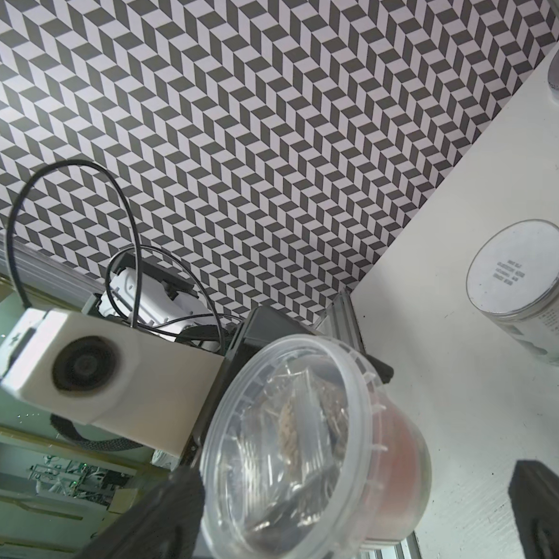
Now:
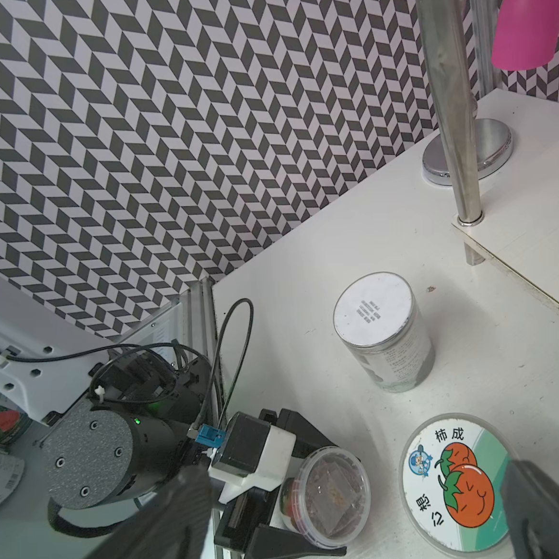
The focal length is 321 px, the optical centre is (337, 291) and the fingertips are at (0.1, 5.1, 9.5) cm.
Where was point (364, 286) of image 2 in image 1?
[498, 245]
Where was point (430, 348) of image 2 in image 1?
out of view
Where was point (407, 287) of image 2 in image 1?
[554, 230]
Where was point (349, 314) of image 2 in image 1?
[485, 282]
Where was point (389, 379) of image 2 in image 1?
[554, 349]
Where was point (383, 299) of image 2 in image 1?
[524, 253]
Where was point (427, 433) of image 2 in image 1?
out of view
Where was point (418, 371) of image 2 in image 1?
out of view
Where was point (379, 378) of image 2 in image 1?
[542, 351]
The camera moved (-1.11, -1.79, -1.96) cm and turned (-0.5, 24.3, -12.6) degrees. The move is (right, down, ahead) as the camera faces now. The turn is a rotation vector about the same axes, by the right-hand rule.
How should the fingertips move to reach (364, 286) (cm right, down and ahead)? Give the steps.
Match in image 1: (498, 245)
Lens distortion: small, but non-square pixels can throw off triangulation
Estimated depth ≈ 32.7 cm
Right of the camera = (x − centre x) × depth ÷ focal length = (364 − 337) × 32.7 ÷ 321 = 2.8 cm
Down from the camera = (y − centre y) × depth ÷ focal length = (286 − 291) × 32.7 ÷ 321 = -0.5 cm
Offset = (right, down, depth) − fingertips = (2.8, -0.5, 32.7) − (0.1, 5.1, 9.5) = (2.7, -5.6, 23.2) cm
If I closed now, would that point be between the fingertips? no
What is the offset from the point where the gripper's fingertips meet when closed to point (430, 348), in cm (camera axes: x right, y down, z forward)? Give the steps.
Match in image 1: out of view, so can't triangulate
Estimated depth ≈ 34.4 cm
Right of the camera ≈ 9.9 cm
Down from the camera ≈ 5.7 cm
Offset = (right, down, depth) − fingertips = (9.9, 5.7, 34.4) − (0.1, 5.1, 9.5) = (9.8, 0.6, 24.9) cm
If I closed now, would that point be between the fingertips? no
